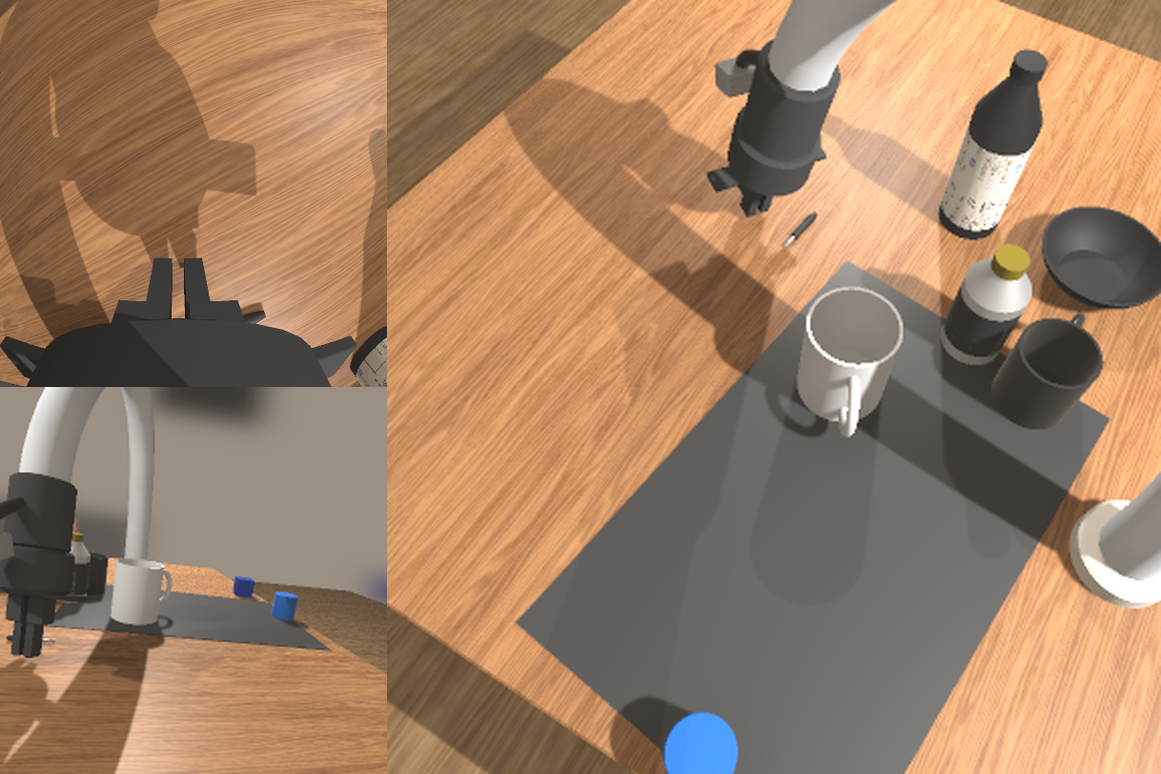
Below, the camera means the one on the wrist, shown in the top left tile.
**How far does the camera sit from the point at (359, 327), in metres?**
0.127

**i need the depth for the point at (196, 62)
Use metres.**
0.119

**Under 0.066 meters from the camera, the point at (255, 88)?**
Nope.

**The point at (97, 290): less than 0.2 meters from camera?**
Yep.

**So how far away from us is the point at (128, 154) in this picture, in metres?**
0.123

